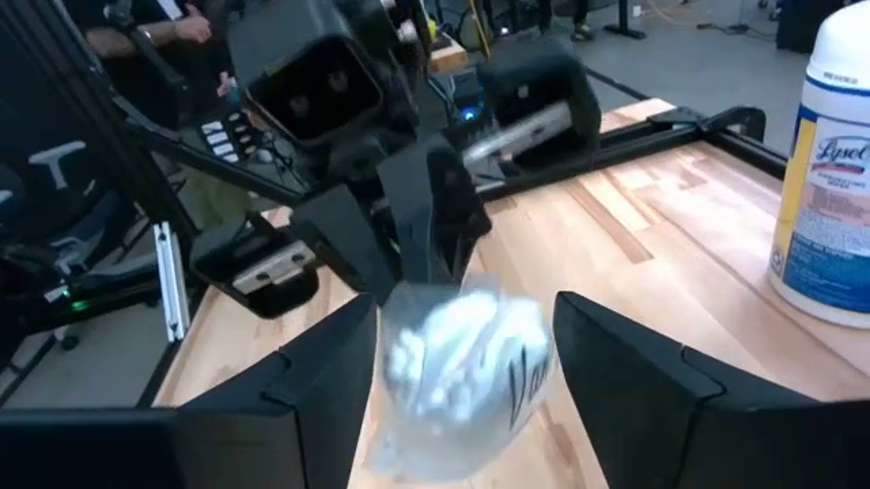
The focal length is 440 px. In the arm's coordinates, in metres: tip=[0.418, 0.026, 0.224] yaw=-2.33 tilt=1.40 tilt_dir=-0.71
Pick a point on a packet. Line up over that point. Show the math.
Packet: pixel (462, 360)
Where the gripper would land: (475, 318)
Error right in the image ≈ -0.005 m
Error up in the image ≈ -0.010 m
Image right, in the arm's axes = (cos(yaw), sin(yaw)) = (cos(-2.33), sin(-2.33)) = (-0.688, -0.725)
Image up, in the arm's axes = (-sin(yaw), cos(yaw)) = (0.725, -0.688)
Move = error right × image right + error up × image up = -0.005 × (-0.688, -0.725) + (-0.010) × (0.725, -0.688) = (-0.004, 0.011) m
Goal = tip + move = (0.418, 0.026) + (-0.004, 0.011) = (0.414, 0.037) m
Length of the move = √((-0.004)² + 0.011²) = 0.012 m
Lined up before the move (within 0.02 m)? 0.012 < 0.02, so yes
